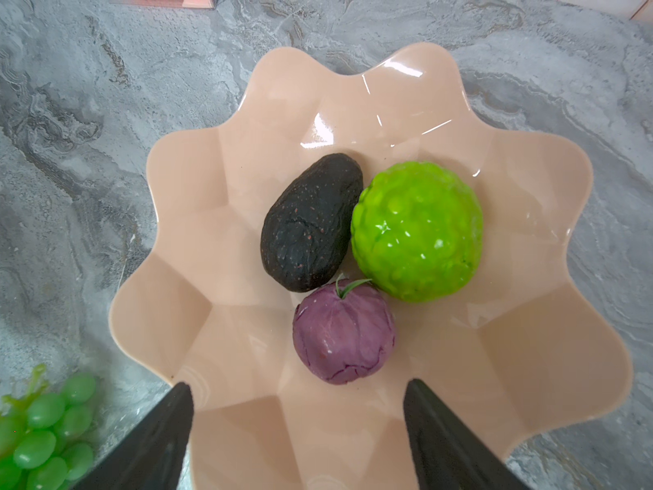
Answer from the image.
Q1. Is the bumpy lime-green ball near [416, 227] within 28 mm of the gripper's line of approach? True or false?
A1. false

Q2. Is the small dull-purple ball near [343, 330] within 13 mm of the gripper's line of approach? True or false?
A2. false

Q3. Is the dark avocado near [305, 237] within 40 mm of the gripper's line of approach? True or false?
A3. true

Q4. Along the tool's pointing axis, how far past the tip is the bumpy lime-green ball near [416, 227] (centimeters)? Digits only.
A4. 5.9

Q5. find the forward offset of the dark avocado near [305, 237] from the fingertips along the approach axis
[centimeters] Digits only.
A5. 8.3

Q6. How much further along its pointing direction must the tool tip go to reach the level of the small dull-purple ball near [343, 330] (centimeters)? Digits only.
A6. 4.4

